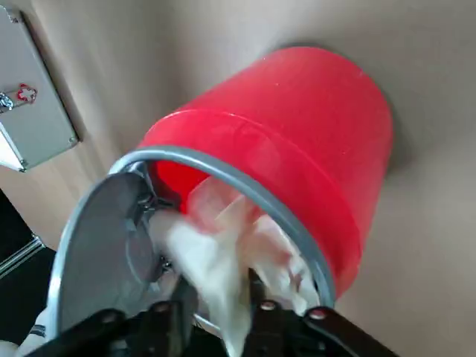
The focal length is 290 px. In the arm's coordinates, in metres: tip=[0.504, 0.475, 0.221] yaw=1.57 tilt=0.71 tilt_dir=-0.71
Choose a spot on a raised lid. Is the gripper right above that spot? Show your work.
Raised lid: at (97, 253)
Going straight down, the gripper lands at: (223, 280)
Offset right in the picture: about -0.056 m
Offset up in the picture: about 0.021 m
Picture right, in the arm's axes = (cos(yaw), sin(yaw)) = (cos(1.57), sin(1.57)) = (0.001, 1.000)
Picture up, in the arm's axes = (-sin(yaw), cos(yaw)) = (-1.000, 0.001)
Move = offset right * picture right + offset up * picture up = -0.056 * (0.001, 1.000) + 0.021 * (-1.000, 0.001) = (-0.021, -0.056) m
New position = tip + move = (0.504, 0.475) + (-0.021, -0.056) = (0.483, 0.419) m
Distance to move = sqrt((-0.021)^2 + (-0.056)^2) = 0.060 m
Lined up (within 0.02 m)? 0.060 >= 0.02, so no
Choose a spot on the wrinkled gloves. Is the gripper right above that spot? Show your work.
Wrinkled gloves: at (215, 253)
Going straight down, the gripper lands at: (223, 280)
Offset right in the picture: about -0.006 m
Offset up in the picture: about 0.016 m
Picture right, in the arm's axes = (cos(yaw), sin(yaw)) = (cos(1.57), sin(1.57)) = (0.001, 1.000)
Picture up, in the arm's axes = (-sin(yaw), cos(yaw)) = (-1.000, 0.001)
Move = offset right * picture right + offset up * picture up = -0.006 * (0.001, 1.000) + 0.016 * (-1.000, 0.001) = (-0.016, -0.006) m
New position = tip + move = (0.504, 0.475) + (-0.016, -0.006) = (0.488, 0.469) m
Distance to move = sqrt((-0.016)^2 + (-0.006)^2) = 0.017 m
Lined up (within 0.02 m)? 0.017 < 0.02, so yes
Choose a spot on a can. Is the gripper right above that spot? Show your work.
Can: at (312, 134)
Going straight down, the gripper lands at: (223, 280)
Offset right in the picture: about 0.019 m
Offset up in the picture: about 0.060 m
Picture right, in the arm's axes = (cos(yaw), sin(yaw)) = (cos(1.57), sin(1.57)) = (0.001, 1.000)
Picture up, in the arm's axes = (-sin(yaw), cos(yaw)) = (-1.000, 0.001)
Move = offset right * picture right + offset up * picture up = 0.019 * (0.001, 1.000) + 0.060 * (-1.000, 0.001) = (-0.060, 0.019) m
New position = tip + move = (0.504, 0.475) + (-0.060, 0.019) = (0.444, 0.494) m
Distance to move = sqrt((-0.060)^2 + 0.019^2) = 0.063 m
Lined up (within 0.02 m)? 0.063 >= 0.02, so no
